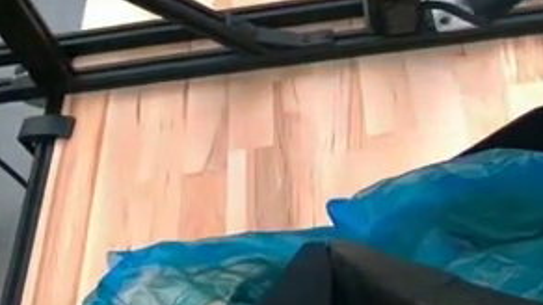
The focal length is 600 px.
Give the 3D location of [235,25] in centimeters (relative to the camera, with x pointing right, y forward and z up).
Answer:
(-3.6, 59.2, 12.5)

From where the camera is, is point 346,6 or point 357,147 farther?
point 346,6

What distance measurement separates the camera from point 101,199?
1.882 ft

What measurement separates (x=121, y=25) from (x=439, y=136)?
0.370m

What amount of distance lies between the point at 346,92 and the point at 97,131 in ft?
0.849

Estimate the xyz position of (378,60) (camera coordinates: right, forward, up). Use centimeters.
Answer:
(10.8, 60.8, 9.3)

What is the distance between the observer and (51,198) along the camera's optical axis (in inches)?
23.04

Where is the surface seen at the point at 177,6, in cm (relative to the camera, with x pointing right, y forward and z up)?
(-8.8, 56.3, 13.6)

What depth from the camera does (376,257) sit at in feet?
0.322

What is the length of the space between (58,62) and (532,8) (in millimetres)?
482

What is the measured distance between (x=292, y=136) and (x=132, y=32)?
227 millimetres

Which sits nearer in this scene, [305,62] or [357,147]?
[357,147]

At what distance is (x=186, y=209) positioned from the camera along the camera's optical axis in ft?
1.805

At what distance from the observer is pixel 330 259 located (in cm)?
9.6

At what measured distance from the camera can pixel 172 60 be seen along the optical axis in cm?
64.0

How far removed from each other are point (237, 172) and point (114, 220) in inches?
4.83

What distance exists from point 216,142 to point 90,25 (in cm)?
23.7

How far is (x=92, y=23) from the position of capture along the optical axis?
699 millimetres

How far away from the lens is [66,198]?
22.91 inches

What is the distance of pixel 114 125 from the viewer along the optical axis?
62.2cm
